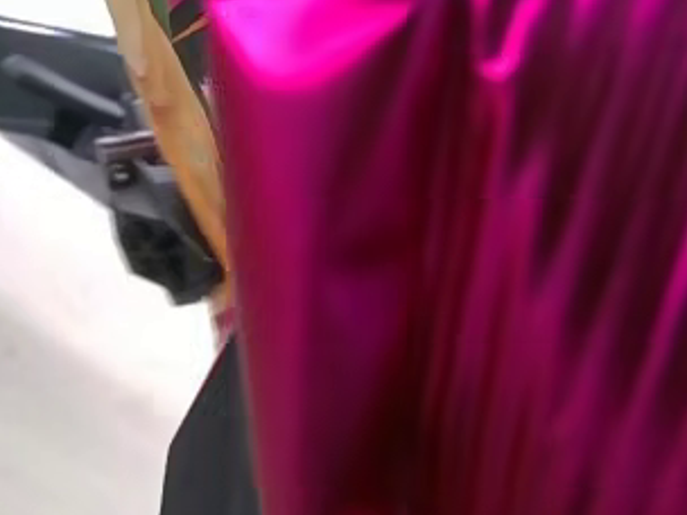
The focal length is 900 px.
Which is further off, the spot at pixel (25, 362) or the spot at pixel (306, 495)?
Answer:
The spot at pixel (25, 362).
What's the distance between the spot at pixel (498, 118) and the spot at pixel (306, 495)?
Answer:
2.7 cm.
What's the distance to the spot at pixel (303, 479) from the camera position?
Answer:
5.9 cm.
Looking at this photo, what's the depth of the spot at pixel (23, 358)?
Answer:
50.3 cm.
